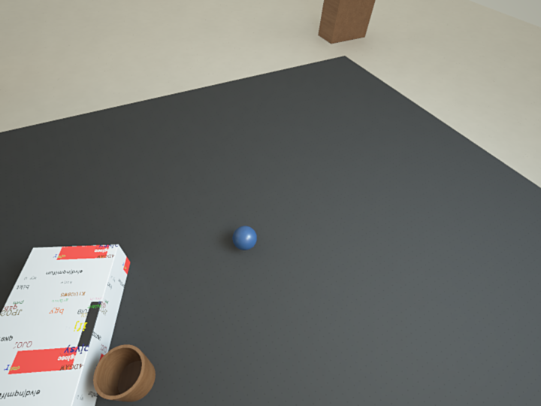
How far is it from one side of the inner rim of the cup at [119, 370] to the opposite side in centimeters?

4.6

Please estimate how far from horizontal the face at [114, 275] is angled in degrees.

90

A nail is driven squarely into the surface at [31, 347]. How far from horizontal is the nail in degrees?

90

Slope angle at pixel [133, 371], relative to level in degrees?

0

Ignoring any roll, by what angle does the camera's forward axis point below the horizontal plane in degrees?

51

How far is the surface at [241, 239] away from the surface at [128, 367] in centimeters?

22.2

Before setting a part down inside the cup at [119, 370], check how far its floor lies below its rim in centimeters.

5.6

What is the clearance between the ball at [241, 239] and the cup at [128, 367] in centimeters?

19.1

